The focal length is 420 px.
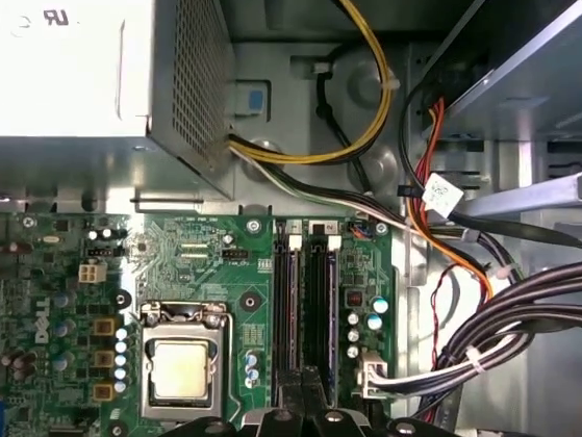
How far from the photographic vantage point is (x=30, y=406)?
0.749ft

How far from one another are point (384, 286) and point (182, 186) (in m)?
0.125

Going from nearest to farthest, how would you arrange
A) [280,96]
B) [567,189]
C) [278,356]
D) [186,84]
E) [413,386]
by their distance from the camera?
[567,189], [186,84], [413,386], [278,356], [280,96]

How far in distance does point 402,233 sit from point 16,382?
9.47 inches

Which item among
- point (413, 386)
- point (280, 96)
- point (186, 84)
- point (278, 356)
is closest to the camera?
point (186, 84)

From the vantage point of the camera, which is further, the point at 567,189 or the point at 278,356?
the point at 278,356

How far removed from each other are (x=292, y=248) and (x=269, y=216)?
0.023 m

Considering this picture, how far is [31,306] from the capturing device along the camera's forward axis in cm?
23.2

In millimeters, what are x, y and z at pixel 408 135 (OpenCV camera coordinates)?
(69, -48, 246)

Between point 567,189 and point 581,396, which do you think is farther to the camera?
point 581,396

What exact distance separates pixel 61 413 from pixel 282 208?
0.174 metres

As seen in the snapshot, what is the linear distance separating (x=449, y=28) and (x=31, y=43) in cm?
21.1

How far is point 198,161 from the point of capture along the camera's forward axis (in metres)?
0.151

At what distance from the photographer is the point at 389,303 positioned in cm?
23.3

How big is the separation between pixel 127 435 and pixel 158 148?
0.639 ft

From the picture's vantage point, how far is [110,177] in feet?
0.525

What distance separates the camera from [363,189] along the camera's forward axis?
0.809ft

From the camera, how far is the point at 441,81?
181 mm

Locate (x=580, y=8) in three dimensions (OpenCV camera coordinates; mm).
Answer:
(78, -57, 115)

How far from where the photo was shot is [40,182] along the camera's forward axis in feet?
0.581

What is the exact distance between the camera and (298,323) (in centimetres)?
22.9

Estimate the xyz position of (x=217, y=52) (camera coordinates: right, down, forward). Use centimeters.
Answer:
(-3.4, -7.7, 19.1)
